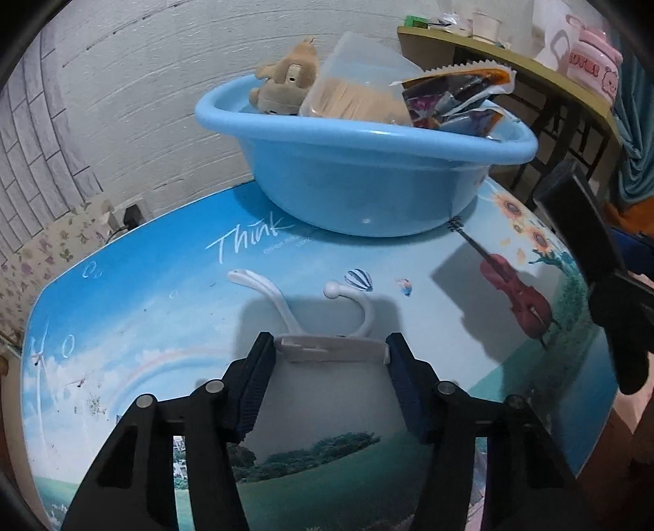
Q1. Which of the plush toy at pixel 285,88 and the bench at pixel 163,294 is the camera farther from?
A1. The bench

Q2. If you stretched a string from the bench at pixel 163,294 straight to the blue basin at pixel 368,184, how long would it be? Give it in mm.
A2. 146 millimetres

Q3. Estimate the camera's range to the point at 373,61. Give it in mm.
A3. 102 millimetres

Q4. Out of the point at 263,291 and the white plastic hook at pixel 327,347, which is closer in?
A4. The white plastic hook at pixel 327,347

